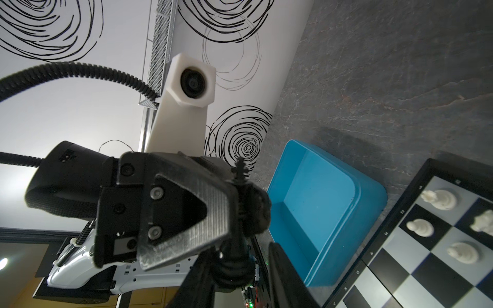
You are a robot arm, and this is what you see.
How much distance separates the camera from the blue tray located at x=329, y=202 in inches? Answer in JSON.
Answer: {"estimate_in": 12}
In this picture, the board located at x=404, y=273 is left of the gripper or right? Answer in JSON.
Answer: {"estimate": "right"}
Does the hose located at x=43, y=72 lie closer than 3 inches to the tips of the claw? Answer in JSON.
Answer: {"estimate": false}
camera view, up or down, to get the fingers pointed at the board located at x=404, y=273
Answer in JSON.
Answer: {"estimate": "down"}
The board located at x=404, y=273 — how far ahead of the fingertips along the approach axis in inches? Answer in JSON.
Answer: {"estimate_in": 2}
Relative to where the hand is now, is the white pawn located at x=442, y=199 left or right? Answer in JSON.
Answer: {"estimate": "right"}
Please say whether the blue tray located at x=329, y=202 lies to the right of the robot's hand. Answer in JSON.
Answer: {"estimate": true}
